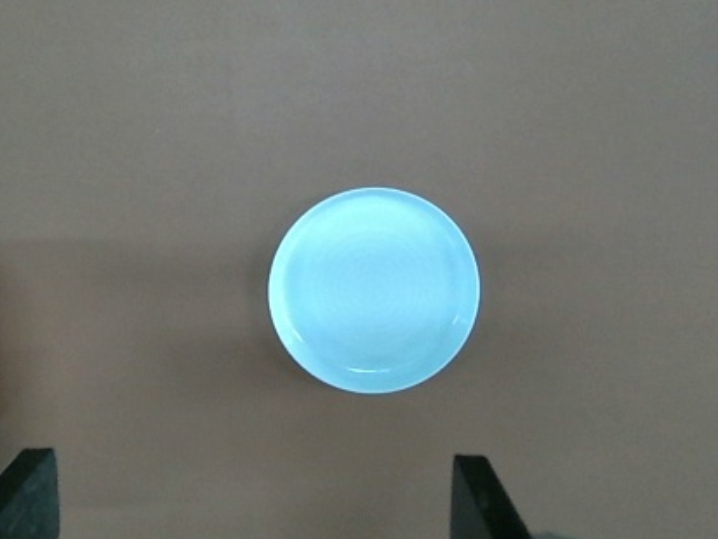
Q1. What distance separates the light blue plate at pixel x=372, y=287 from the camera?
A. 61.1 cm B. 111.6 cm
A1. A

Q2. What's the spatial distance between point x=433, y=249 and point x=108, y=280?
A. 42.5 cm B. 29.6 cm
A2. B

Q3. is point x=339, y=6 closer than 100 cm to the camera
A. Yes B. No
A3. A

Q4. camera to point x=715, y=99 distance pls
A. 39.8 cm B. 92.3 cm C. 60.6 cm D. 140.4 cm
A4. C

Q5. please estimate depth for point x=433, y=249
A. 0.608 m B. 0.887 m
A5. A

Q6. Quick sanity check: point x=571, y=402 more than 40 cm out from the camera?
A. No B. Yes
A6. B

